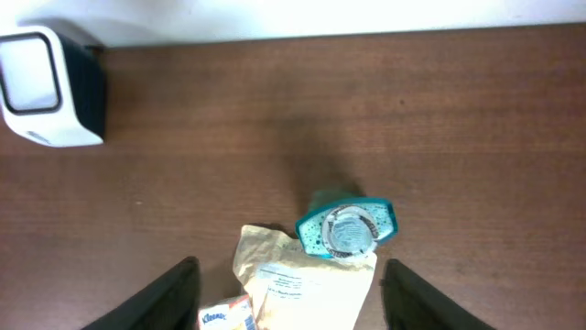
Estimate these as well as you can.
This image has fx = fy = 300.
What's the z-distance of pixel (x=32, y=259) from the camera (inches)?
Answer: 14.8
Estimate how far from the lens pixel (x=350, y=19) is. [inches]
Answer: 13.6
Where along the depth axis is pixel (x=324, y=117), counting from the camera (inches)?
Answer: 14.0
nearer the camera? pixel (x=104, y=88) or pixel (x=374, y=174)
Answer: pixel (x=374, y=174)
What distance is pixel (x=103, y=279) from the camera at (inches)?
Answer: 14.2
What is the distance between the camera and pixel (x=160, y=30) (inches)?
Answer: 14.6
